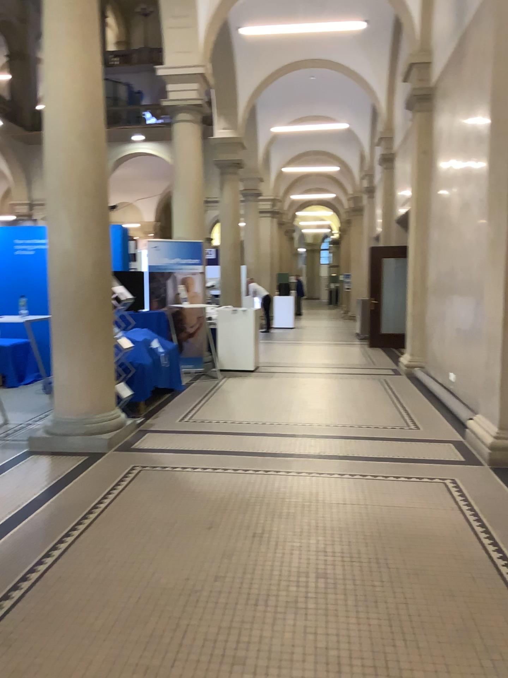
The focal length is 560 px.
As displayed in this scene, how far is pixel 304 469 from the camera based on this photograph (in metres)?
4.24

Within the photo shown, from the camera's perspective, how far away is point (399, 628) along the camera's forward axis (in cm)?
231

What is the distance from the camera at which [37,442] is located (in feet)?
15.7

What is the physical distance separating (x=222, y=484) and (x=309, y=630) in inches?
66.1

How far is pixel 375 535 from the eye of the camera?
3131 mm

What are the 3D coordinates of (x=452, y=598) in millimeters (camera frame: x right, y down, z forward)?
(889, 1189, 2504)

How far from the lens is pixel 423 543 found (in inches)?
119

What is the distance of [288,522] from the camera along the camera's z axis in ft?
10.9

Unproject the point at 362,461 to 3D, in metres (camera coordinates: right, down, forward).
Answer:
(0.86, 1.01, 4.41)

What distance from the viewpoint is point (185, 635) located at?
7.45 feet

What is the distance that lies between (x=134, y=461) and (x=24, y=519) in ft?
3.80

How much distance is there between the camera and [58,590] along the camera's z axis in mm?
2596

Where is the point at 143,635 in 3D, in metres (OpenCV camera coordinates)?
(-0.44, 1.23, 2.27)

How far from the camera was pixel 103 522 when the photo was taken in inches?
131

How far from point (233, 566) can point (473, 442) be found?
2773 millimetres
